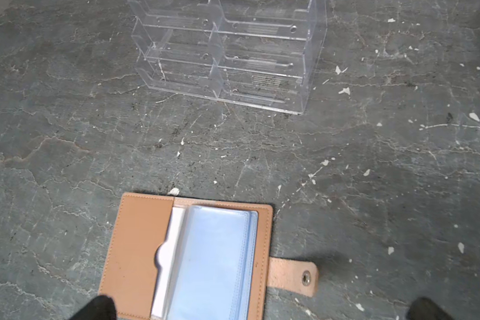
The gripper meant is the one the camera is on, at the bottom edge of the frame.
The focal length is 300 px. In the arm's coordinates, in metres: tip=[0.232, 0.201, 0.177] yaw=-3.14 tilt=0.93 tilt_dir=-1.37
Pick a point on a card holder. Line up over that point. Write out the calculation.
Card holder: at (136, 251)
Spot straight below the gripper: (308, 296)
Offset right in the picture ~ -0.164 m
Offset up in the picture ~ 0.036 m
Picture right, in the arm's axes = (cos(yaw), sin(yaw)) = (cos(-3.14), sin(-3.14)) = (-1.000, -0.002)
Picture up, in the arm's axes = (-sin(yaw), cos(yaw)) = (0.002, -1.000)
Move = offset right * picture right + offset up * picture up = -0.164 * (-1.000, -0.002) + 0.036 * (0.002, -1.000) = (0.164, -0.036) m
Goal = tip + move = (0.232, 0.201) + (0.164, -0.036) = (0.396, 0.165) m
Length of the move = sqrt(0.164**2 + (-0.036)**2) = 0.168 m
Lined up before moving (within 0.02 m)? 0.168 >= 0.02, so no
